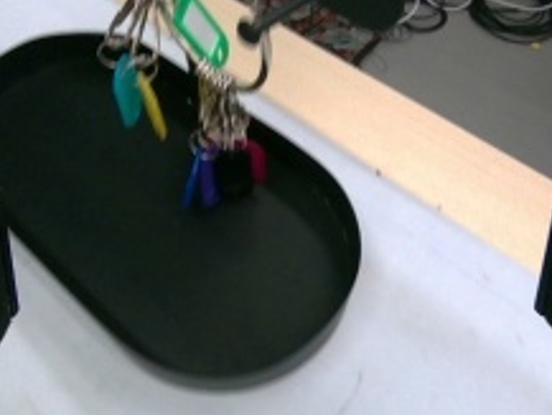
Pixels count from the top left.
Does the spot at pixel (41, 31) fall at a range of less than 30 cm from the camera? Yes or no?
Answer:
no
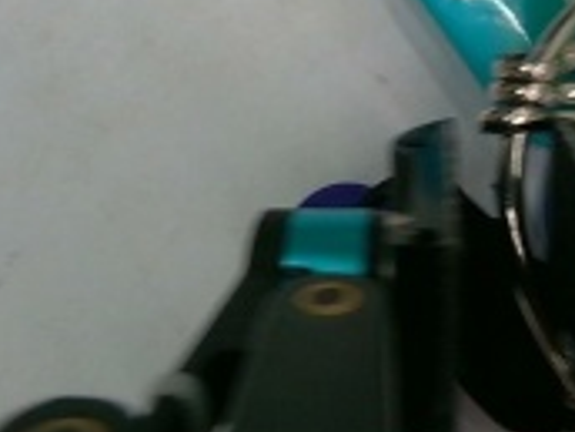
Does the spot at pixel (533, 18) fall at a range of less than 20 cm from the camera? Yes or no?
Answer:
yes
